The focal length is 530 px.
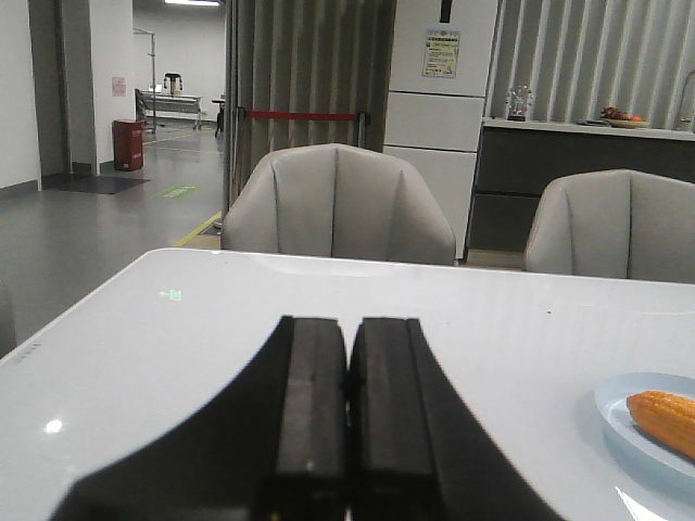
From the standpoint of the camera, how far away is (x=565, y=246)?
1.054 metres

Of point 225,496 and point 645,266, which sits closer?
point 225,496

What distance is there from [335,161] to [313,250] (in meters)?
0.206

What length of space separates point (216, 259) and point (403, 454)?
0.857 m

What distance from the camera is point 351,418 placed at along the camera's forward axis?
0.279 ft

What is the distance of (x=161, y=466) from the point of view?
67mm

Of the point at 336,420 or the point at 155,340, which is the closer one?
the point at 336,420

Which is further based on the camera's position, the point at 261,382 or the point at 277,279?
the point at 277,279

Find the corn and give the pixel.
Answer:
(665, 418)

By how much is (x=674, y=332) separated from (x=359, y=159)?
2.290ft

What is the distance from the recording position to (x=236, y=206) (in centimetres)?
112.1

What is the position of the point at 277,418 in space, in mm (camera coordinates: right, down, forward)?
(-11, 27, 80)

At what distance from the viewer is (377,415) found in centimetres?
8.2

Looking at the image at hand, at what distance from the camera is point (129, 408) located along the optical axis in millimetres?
475

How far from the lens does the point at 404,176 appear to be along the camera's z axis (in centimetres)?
117.0

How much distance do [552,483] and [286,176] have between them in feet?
2.813

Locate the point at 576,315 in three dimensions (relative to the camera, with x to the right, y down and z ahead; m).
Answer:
(0.316, 0.110, 0.744)

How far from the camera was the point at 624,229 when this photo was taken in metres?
1.087
